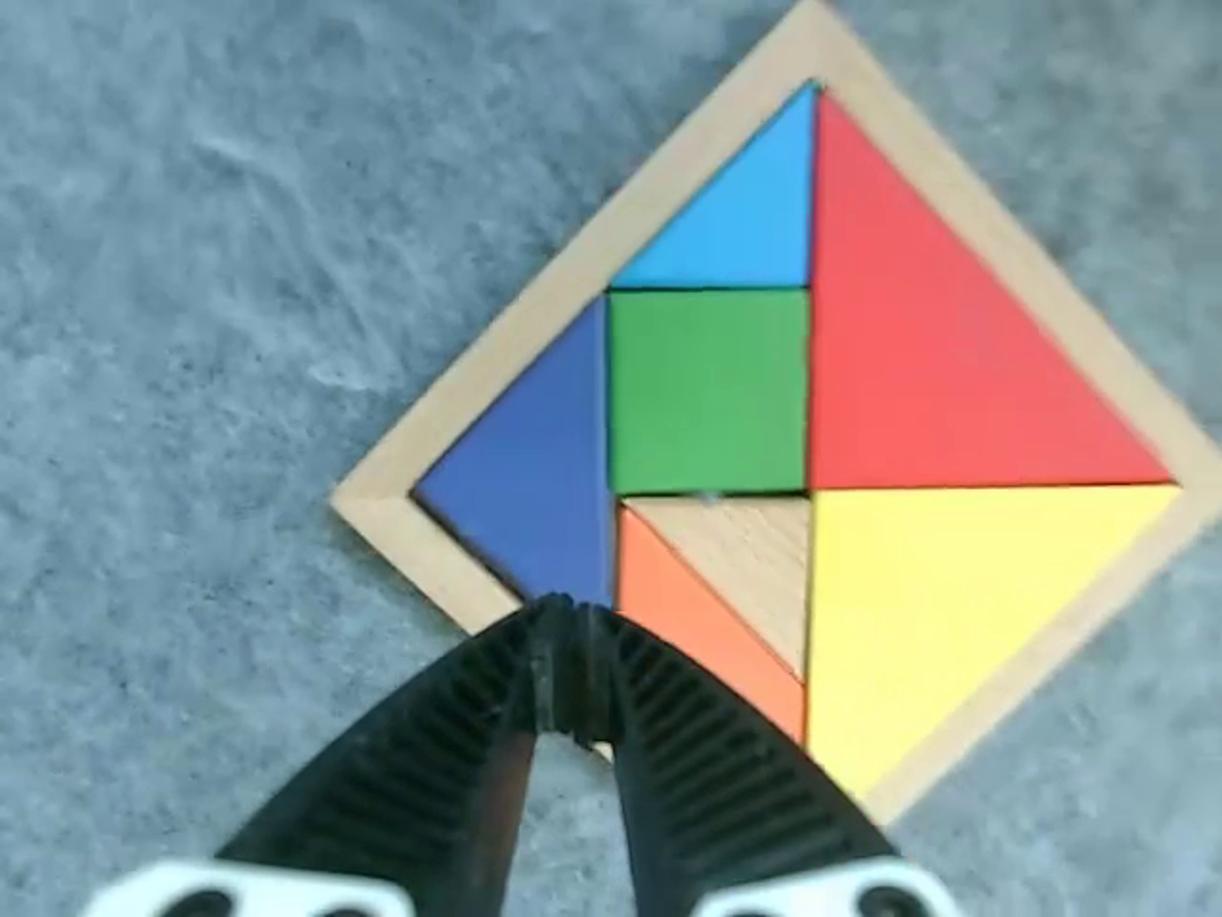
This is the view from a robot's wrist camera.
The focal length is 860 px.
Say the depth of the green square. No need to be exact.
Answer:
0.15 metres
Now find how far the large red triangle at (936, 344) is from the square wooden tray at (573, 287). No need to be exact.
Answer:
0.06 metres
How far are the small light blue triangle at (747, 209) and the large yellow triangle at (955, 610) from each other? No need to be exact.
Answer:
0.08 metres
